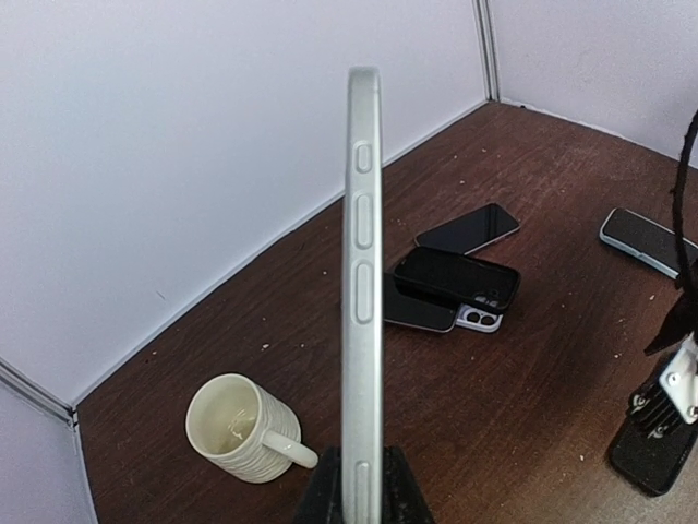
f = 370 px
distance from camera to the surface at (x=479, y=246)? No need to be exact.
0.48 metres.
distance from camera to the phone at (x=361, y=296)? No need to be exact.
0.07 metres.
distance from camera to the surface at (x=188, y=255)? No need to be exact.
0.56 metres.
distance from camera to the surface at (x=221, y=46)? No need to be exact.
0.44 metres.
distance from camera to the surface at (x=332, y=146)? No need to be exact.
0.63 metres.
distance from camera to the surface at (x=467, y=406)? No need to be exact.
0.35 metres.
